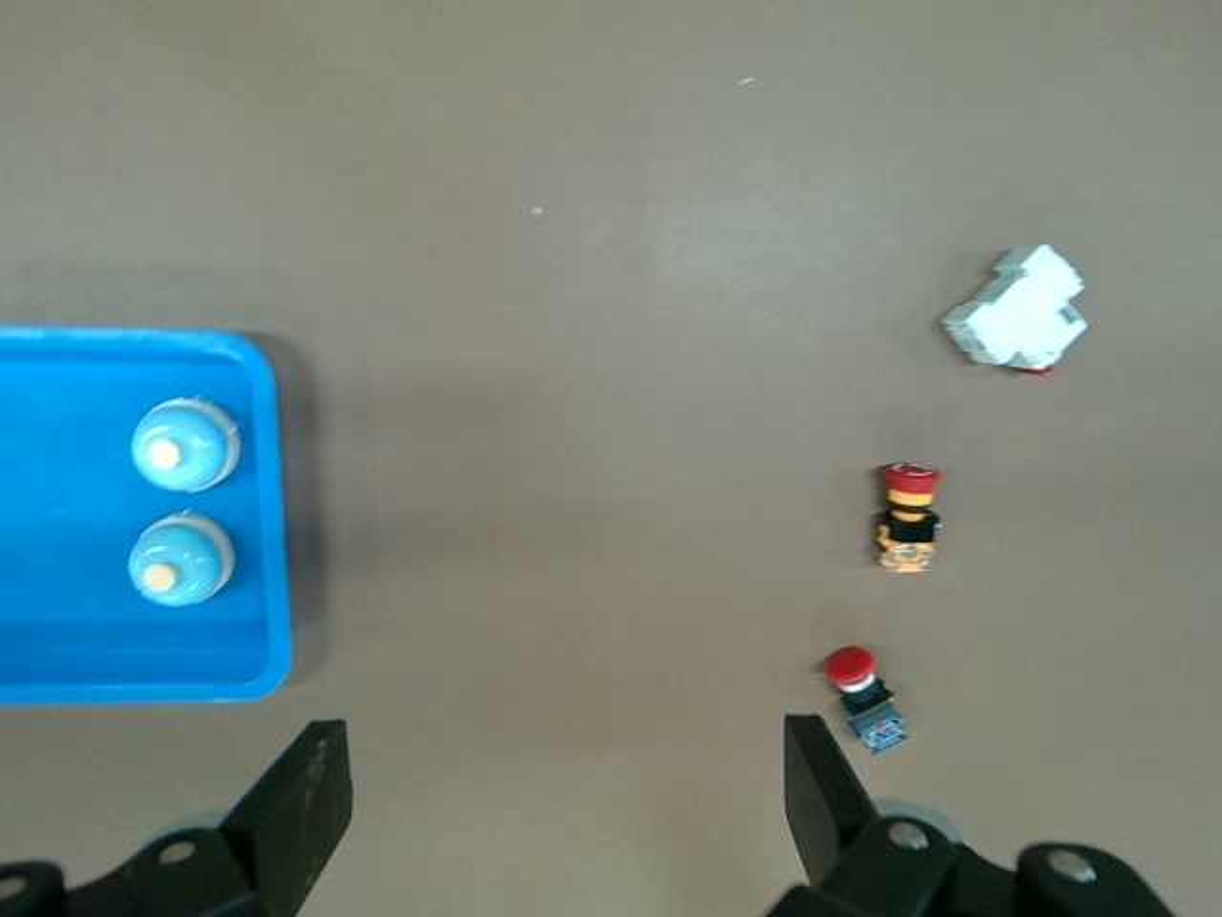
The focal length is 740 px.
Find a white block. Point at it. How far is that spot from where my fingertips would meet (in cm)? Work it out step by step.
Where the fingertips would meet: pixel (566, 730), depth ≈ 16.4 cm
White block: pixel (1016, 312), depth ≈ 50.8 cm
Ahead = object depth - fingertip depth = 50.8 - 16.4 = 34.4 cm
Right of the fingertips ≈ 28.9 cm
Down from the fingertips ≈ -16.3 cm
Straight-line distance = sqrt(ahead^2 + right^2 + down^2) = sqrt(34.4^2 + 28.9^2 + (-16.3)^2) = 47.8 cm
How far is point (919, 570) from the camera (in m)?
0.550
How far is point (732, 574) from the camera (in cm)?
56.8
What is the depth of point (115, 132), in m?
0.479
